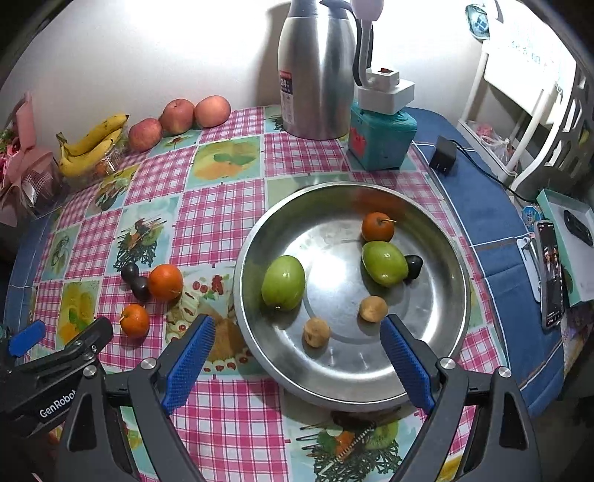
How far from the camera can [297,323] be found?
20.8cm

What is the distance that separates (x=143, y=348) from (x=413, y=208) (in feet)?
1.119

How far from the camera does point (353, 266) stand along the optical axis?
23.4cm

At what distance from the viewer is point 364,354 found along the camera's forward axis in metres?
0.190

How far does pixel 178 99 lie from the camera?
34.4cm

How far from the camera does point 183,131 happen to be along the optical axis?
0.379 m

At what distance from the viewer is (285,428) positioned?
0.509 feet

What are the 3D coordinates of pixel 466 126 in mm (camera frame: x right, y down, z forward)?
(444, -334, 397)

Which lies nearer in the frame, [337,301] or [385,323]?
[385,323]

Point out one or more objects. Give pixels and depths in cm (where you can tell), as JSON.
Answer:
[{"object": "teal box", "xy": [382, 139], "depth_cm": 25.0}, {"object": "charger", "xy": [444, 155], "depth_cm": 27.8}, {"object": "steel bowl", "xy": [427, 315], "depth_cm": 20.1}, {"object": "phone", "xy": [552, 274]}, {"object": "dark plum", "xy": [413, 267], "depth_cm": 21.1}]

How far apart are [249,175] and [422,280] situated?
0.260 m

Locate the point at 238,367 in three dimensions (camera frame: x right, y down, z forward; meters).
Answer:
(-0.053, 0.104, 0.189)

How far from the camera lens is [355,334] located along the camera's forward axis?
201 mm

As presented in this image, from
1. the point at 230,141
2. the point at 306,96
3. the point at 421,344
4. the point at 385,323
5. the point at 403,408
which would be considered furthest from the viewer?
the point at 230,141

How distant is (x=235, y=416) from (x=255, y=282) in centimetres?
13.0

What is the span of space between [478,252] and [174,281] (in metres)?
0.369

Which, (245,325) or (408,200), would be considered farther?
(408,200)

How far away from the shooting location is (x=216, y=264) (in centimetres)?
24.0
